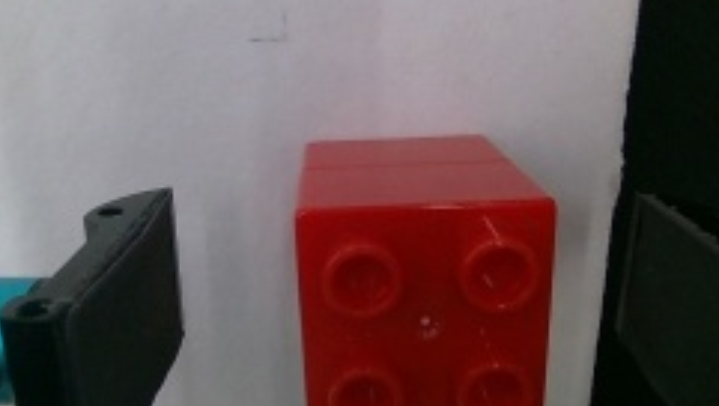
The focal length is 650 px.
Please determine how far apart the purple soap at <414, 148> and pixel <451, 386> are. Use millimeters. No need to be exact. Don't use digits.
Not in the image.
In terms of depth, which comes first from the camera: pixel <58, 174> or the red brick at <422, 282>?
The red brick at <422, 282>.
